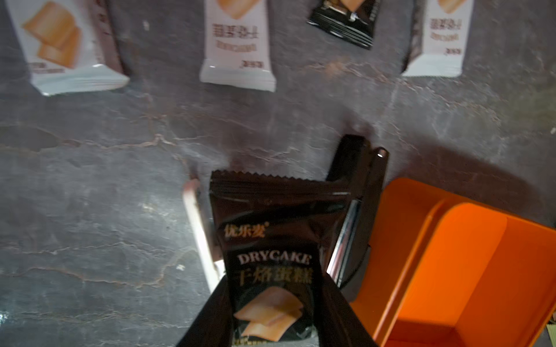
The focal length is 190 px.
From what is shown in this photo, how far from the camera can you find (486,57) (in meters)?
0.185

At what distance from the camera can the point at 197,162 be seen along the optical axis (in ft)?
0.527

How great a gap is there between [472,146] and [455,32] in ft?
0.366

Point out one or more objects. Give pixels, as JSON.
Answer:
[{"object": "blurred black packet", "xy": [270, 240]}]

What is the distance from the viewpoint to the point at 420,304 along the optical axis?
24.0 cm

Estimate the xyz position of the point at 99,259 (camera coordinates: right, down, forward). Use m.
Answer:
(-0.148, 0.069, 0.164)

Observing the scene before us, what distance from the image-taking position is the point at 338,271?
17.7cm

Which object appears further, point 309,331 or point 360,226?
point 360,226

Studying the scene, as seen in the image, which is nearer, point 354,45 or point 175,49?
point 175,49

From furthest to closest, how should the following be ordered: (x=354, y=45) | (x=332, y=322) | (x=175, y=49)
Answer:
(x=354, y=45)
(x=175, y=49)
(x=332, y=322)

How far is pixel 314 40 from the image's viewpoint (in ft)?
0.512

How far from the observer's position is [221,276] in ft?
0.506

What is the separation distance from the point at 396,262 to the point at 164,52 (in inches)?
9.28

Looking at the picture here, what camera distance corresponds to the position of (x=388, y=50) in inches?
6.62

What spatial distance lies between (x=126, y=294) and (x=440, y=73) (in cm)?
33.8

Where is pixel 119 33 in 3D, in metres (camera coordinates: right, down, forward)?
(-0.108, -0.089, 0.134)

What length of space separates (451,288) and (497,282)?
1.95 inches

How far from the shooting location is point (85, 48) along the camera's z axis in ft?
0.394
